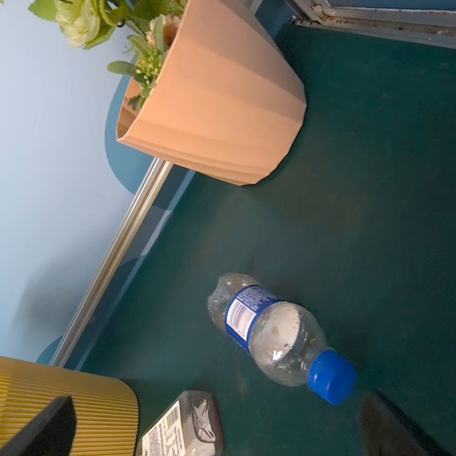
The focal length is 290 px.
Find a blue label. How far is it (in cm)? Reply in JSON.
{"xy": [255, 298], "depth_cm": 26.9}
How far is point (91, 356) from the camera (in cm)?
81.5
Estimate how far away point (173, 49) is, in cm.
25.7
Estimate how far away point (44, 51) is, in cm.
43.0
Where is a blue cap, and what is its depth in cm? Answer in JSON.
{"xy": [331, 380], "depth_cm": 19.8}
